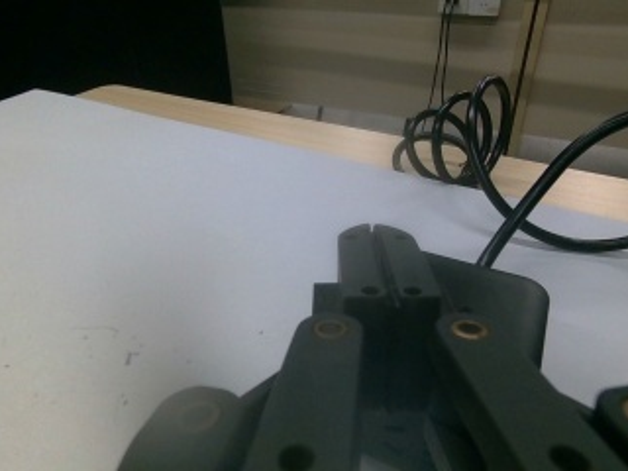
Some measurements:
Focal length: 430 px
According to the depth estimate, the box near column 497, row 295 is 14.6 centimeters from the camera.
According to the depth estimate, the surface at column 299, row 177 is 33.9 centimeters from the camera.
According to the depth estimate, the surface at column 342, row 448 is 4.8 centimeters from the camera.
